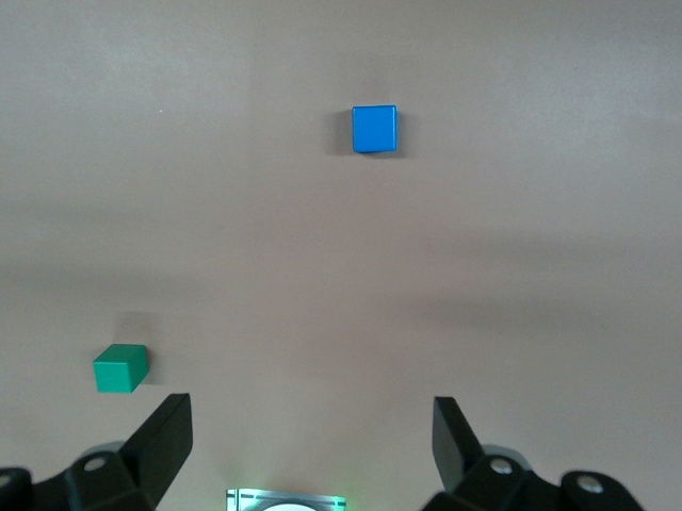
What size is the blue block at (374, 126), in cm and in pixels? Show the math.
Real size ~ 4.9 cm
Opposite edges: (374, 105), (374, 151)
Size in the image = 151 - 105 = 46 px
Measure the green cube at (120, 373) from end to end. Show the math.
Real size ~ 6.7 cm
Opposite edges: (120, 344), (120, 392)
Size in the image = 392 - 344 = 48 px
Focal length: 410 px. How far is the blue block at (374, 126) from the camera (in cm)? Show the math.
Distance from the camera = focal length * real size / size in the image = 410 * 4.9 / 46 = 43.7 cm
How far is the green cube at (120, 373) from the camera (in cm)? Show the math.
Distance from the camera = focal length * real size / size in the image = 410 * 6.7 / 48 = 57.2 cm
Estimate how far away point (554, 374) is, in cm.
60.7
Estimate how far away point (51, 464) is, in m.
0.661
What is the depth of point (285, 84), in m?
0.496
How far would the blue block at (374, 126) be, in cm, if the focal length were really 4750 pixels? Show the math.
Distance from the camera = focal length * real size / size in the image = 4750 * 4.9 / 46 = 506.0 cm
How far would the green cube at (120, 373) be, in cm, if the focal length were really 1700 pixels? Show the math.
Distance from the camera = focal length * real size / size in the image = 1700 * 6.7 / 48 = 237.3 cm
